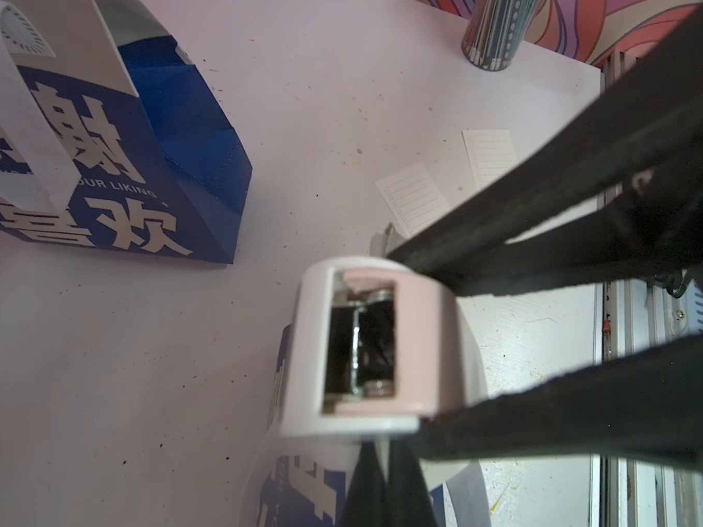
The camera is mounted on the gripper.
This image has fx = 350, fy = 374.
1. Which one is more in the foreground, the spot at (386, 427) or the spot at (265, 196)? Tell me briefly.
That would be the spot at (386, 427).
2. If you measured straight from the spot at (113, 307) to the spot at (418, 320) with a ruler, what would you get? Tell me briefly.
Looks like 371 mm.
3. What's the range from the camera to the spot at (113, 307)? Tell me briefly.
Around 354 mm.
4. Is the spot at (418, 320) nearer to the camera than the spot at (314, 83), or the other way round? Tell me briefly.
The spot at (418, 320) is closer to the camera.
